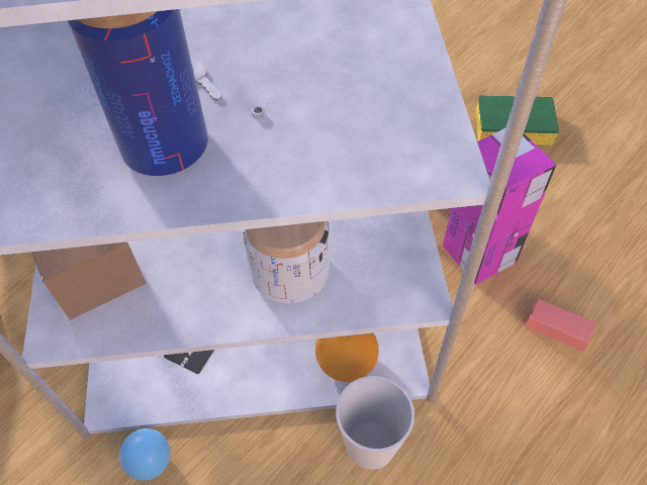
Say the depth of the sponge located at column 499, row 111.
Maybe 105.3 centimeters.
the cup located at column 374, row 419 or pixel column 96, row 102 nearer to camera
That would be pixel column 96, row 102.
Judging from the image, how far is the sponge located at column 499, row 111 from the ball located at column 145, row 454?
About 71.2 centimeters.
At what distance from the camera does the ball located at column 145, row 454 appear?
73.9 centimeters.
Depth reading at pixel column 105, row 316?
Roughly 66.6 centimeters.
Tell me the distance between the camera and pixel column 208, row 139.
About 53.5 centimeters from the camera.
Distance of pixel column 439, row 188 from the lens?
50.3 centimeters.
How far is the cup located at column 374, row 419 to pixel column 96, row 102?
approx 47.8 centimeters
